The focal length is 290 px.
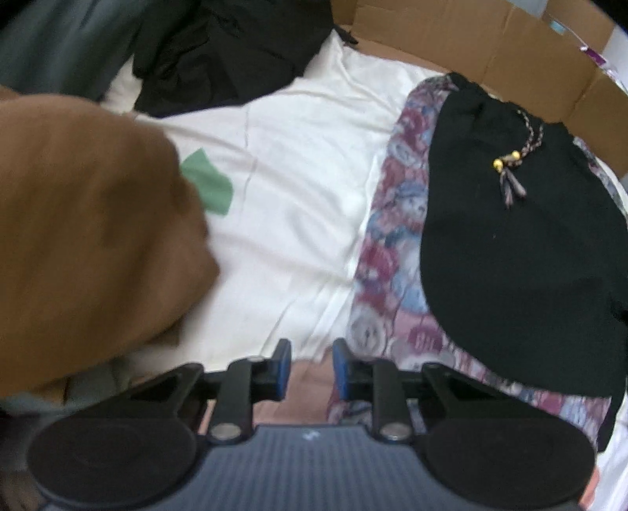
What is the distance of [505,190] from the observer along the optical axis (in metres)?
0.254

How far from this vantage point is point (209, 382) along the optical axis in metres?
0.091

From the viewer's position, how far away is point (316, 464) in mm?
50

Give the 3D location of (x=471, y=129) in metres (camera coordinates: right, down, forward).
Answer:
(0.200, -0.187, 0.292)

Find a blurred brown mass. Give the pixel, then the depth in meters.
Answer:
(79, 236), 0.109 meters

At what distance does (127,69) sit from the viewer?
0.873 feet

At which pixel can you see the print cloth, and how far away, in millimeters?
[393, 236], 225 millimeters

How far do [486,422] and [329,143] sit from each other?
0.265 metres

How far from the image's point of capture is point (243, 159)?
23.5cm

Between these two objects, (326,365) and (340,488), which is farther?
(326,365)

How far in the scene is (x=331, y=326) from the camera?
7.88 inches

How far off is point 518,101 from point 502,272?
48.1 centimetres

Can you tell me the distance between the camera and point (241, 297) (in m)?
0.196

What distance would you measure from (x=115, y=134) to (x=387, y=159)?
0.226 meters

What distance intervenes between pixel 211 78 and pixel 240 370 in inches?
12.59

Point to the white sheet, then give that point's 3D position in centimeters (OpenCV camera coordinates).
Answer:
(294, 177), at (-1.4, -8.6, 23.9)

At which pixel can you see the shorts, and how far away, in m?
[510, 256], 0.225 m

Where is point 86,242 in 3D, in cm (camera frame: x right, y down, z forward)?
(-11.2, -1.8, 11.3)

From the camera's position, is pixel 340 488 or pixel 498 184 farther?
pixel 498 184

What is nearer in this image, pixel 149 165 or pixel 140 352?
pixel 149 165

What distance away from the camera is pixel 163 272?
0.533 feet
